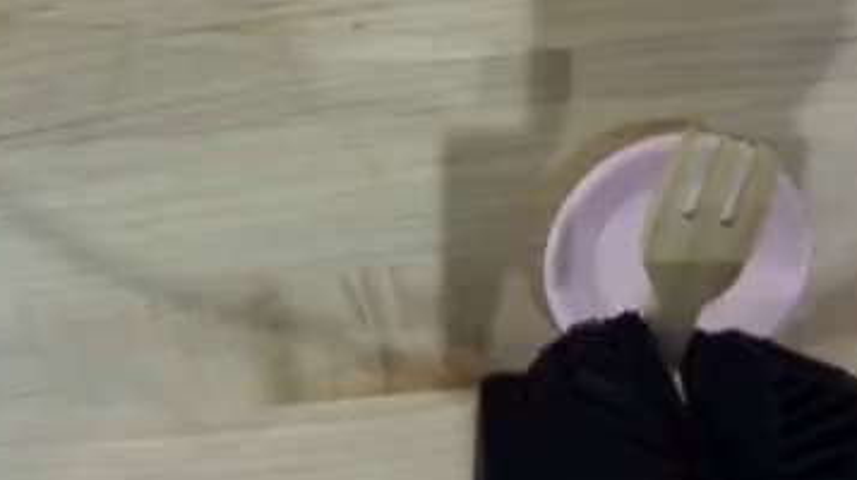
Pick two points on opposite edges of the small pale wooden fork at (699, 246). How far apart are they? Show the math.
Physical size ~ 2.3 cm
Edges: (649, 226), (745, 265)
Size in the image = sqrt((745 - 649)**2 + (265 - 226)**2) = 104 px
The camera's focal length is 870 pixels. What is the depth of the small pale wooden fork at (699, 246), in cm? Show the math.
Distance from the camera = focal length * physical size / size in the image = 870 * 2.3 / 104 = 19.2 cm
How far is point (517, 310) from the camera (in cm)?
27.6
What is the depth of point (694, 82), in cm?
25.0
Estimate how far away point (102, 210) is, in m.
0.257
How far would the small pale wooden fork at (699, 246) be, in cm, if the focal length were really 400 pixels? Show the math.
Distance from the camera = focal length * physical size / size in the image = 400 * 2.3 / 104 = 8.8 cm
